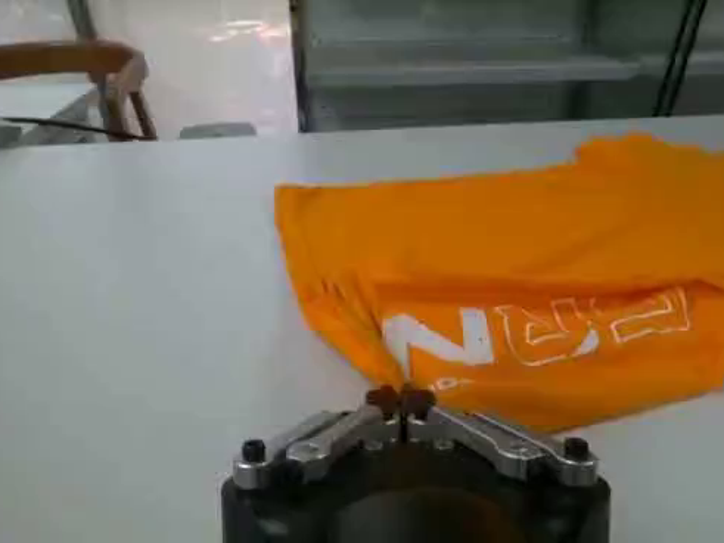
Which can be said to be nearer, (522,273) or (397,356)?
(397,356)

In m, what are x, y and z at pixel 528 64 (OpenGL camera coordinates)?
(0.447, 0.555, -1.298)

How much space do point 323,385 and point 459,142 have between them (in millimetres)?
406

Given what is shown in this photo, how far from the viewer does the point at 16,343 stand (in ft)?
0.94

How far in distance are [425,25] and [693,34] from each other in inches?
28.69

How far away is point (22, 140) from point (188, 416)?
0.56 m

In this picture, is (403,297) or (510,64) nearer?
(403,297)

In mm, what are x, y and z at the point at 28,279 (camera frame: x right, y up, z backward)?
(-234, -6, -343)

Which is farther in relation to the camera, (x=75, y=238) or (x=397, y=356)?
(x=75, y=238)

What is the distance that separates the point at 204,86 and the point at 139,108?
0.40m

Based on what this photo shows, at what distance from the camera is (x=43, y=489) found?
0.21m

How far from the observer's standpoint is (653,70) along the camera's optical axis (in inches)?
50.47

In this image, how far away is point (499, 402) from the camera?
0.765 feet

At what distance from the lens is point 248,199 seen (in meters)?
0.45

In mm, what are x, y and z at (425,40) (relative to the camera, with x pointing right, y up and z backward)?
(201, 732, -1544)

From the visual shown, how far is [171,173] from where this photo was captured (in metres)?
0.51

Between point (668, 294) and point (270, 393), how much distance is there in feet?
0.81

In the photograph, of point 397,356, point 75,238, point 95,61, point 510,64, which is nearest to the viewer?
point 397,356

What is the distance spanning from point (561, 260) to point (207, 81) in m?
1.71

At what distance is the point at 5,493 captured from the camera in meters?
0.20

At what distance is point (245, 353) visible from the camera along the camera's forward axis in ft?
0.91

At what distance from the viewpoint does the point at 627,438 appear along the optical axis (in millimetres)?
225

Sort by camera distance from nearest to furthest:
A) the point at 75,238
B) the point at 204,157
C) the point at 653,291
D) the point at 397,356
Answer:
1. the point at 397,356
2. the point at 653,291
3. the point at 75,238
4. the point at 204,157
